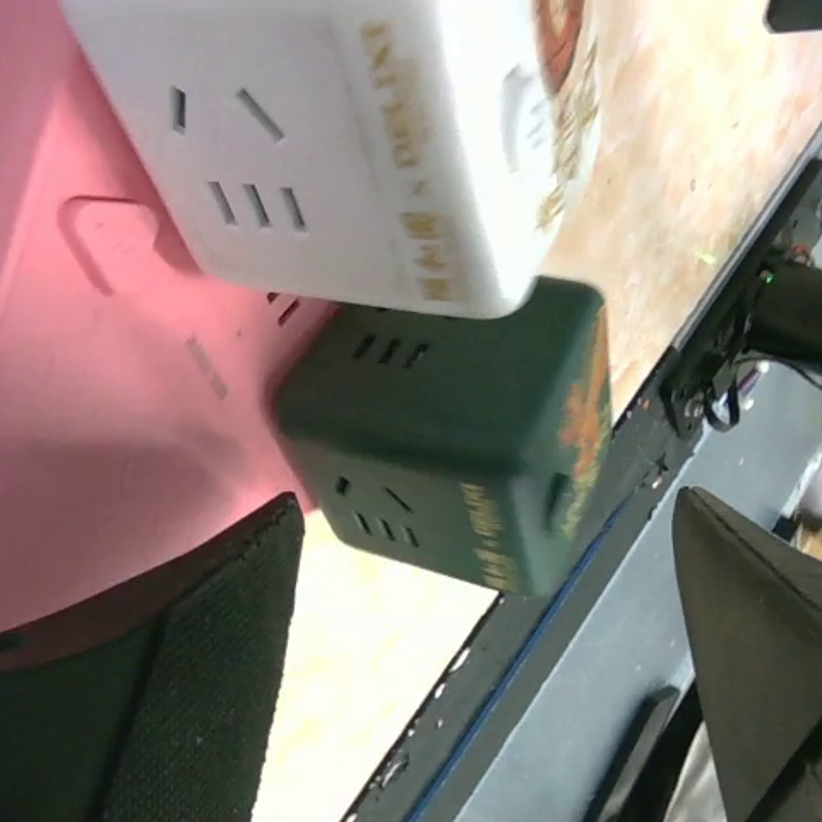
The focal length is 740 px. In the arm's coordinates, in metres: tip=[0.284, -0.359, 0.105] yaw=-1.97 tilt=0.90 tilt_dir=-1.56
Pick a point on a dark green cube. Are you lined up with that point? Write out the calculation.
Dark green cube: pixel (442, 415)
Going straight down, the gripper lands at: (493, 507)
Error right in the image ≈ -0.001 m
Error up in the image ≈ 0.018 m
Image right, in the arm's axes = (cos(yaw), sin(yaw)) = (cos(-1.97), sin(-1.97)) = (-0.389, -0.921)
Image up, in the arm's axes = (-sin(yaw), cos(yaw)) = (0.921, -0.389)
Move = error right × image right + error up × image up = -0.001 × (-0.389, -0.921) + 0.018 × (0.921, -0.389) = (0.017, -0.006) m
Target = tip + move = (0.284, -0.359) + (0.017, -0.006) = (0.301, -0.365) m
Length of the move = √(0.017² + (-0.006)²) = 0.018 m
Lined up (within 0.02 m)? 0.018 < 0.02, so yes
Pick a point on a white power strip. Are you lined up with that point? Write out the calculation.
White power strip: pixel (362, 132)
Going straight down, the gripper lands at: (493, 507)
Error right in the image ≈ -0.027 m
Error up in the image ≈ 0.077 m
Image right, in the arm's axes = (cos(yaw), sin(yaw)) = (cos(-1.97), sin(-1.97)) = (-0.389, -0.921)
Image up, in the arm's axes = (-sin(yaw), cos(yaw)) = (0.921, -0.389)
Move = error right × image right + error up × image up = -0.027 × (-0.389, -0.921) + 0.077 × (0.921, -0.389) = (0.081, -0.005) m
Target = tip + move = (0.284, -0.359) + (0.081, -0.005) = (0.365, -0.364) m
Length of the move = √(0.081² + (-0.005)²) = 0.081 m
Lined up (within 0.02 m)? 0.081 ≥ 0.02, so no
